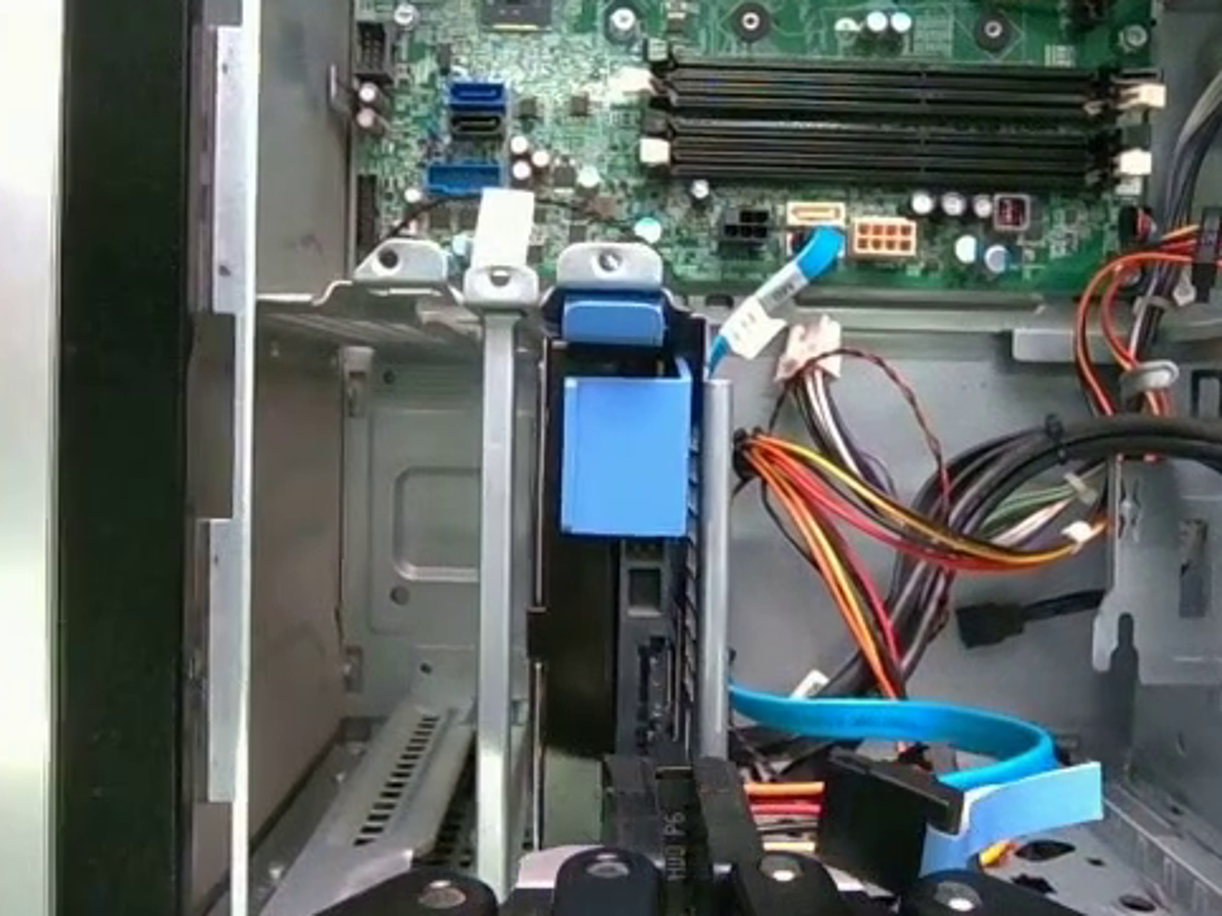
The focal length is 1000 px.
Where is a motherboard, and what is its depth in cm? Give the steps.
Position in the image: (691, 16)
Edges: (357, 41), (1149, 41)
Size in the image = 1149 - 357 = 792 px
Actual size ≈ 24.6 cm
Depth = focal length × actual size / size in the image = 1000 × 24.6 / 792 = 31.1 cm
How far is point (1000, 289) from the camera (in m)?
0.32
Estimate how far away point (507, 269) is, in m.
0.17
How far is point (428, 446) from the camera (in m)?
0.33
